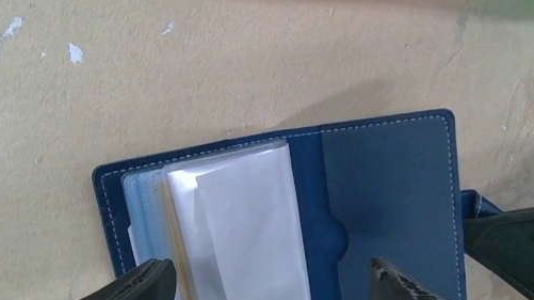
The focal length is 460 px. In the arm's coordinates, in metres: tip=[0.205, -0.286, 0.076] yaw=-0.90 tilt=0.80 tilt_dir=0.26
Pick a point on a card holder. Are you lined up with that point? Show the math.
Card holder: pixel (374, 166)
Where the gripper would land, going straight down: (246, 252)
Offset right in the image ≈ 0.061 m
Offset up in the image ≈ 0.031 m
Image right, in the arm's axes = (cos(yaw), sin(yaw)) = (cos(-0.90), sin(-0.90)) = (0.622, -0.783)
Image up, in the arm's axes = (-sin(yaw), cos(yaw)) = (0.783, 0.622)
Move = offset right × image right + offset up × image up = 0.061 × (0.622, -0.783) + 0.031 × (0.783, 0.622) = (0.062, -0.028) m
Target = tip + move = (0.205, -0.286) + (0.062, -0.028) = (0.267, -0.314) m
Length of the move = √(0.062² + (-0.028)²) = 0.068 m
Lined up (within 0.02 m)? 0.068 ≥ 0.02, so no
